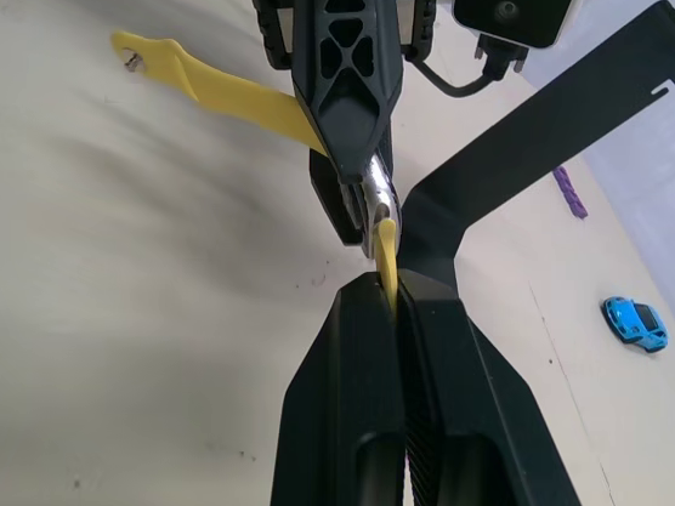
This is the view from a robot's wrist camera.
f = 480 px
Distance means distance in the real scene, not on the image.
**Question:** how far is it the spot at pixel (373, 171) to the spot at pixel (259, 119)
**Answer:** 0.043 m

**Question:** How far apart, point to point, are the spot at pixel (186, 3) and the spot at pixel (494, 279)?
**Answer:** 0.269 m

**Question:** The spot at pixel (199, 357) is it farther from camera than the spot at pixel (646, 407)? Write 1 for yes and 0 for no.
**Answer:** 0

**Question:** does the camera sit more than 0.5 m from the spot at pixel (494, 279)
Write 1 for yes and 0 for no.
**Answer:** 0

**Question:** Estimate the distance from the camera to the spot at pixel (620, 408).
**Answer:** 0.372 m

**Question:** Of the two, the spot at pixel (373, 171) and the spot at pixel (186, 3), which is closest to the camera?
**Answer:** the spot at pixel (373, 171)

